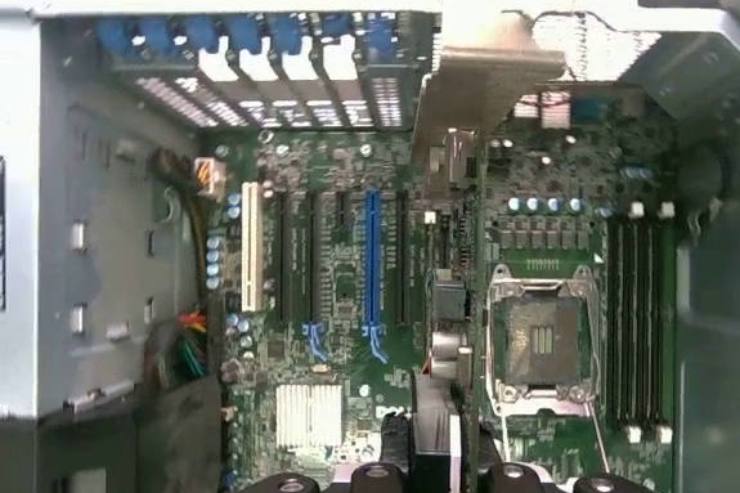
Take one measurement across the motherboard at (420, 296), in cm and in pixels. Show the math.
Real size ≈ 31.4 cm
Opposite edges: (215, 296), (673, 296)
Size in the image = 673 - 215 = 458 px
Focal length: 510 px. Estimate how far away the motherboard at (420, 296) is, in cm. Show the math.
Depth = focal length * real size / size in the image = 510 * 31.4 / 458 = 35.0 cm
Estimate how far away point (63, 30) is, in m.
0.220
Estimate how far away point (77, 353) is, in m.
0.231
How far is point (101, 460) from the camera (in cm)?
22.2
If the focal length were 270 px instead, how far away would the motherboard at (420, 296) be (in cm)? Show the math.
Depth = focal length * real size / size in the image = 270 * 31.4 / 458 = 18.5 cm
